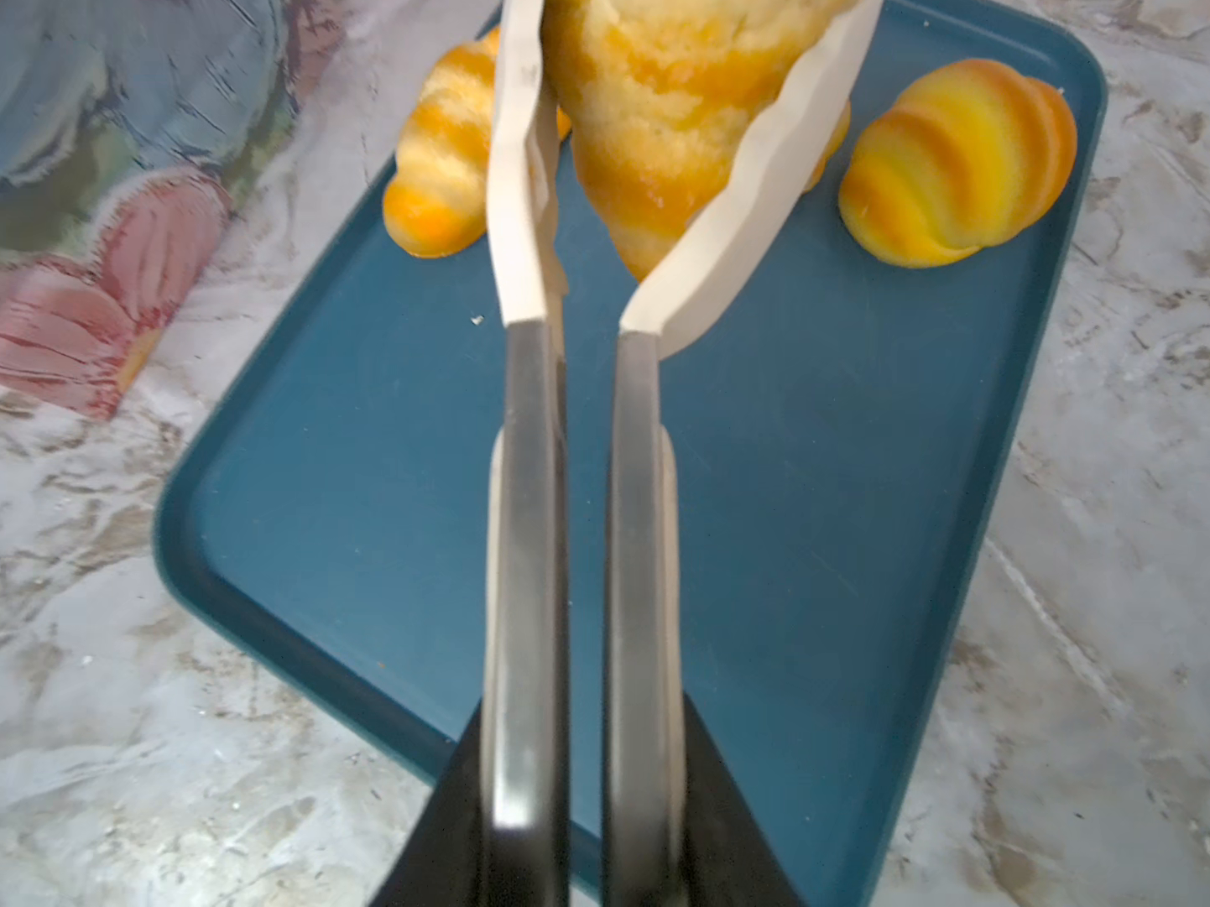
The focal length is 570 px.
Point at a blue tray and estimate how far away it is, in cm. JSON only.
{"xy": [845, 398], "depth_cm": 21.9}
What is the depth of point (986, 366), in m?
0.223
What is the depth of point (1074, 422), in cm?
22.1
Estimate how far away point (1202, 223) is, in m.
0.245
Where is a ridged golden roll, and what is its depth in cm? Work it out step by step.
Position in the image: (957, 174)
Edge pixels: (895, 101), (1020, 231)
Size in pixels = sqrt((1020 - 895)^2 + (231 - 101)^2) = 180 px
Real size: about 6.5 cm
Distance = focal length * real size / size in pixels = 570 * 6.5 / 180 = 20.6 cm
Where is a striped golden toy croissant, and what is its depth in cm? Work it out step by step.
Position in the image: (442, 149)
Edge pixels: (431, 257), (445, 55)
Size in pixels = sqrt((445 - 431)^2 + (257 - 55)^2) = 202 px
Real size: about 7.8 cm
Distance = focal length * real size / size in pixels = 570 * 7.8 / 202 = 22.0 cm
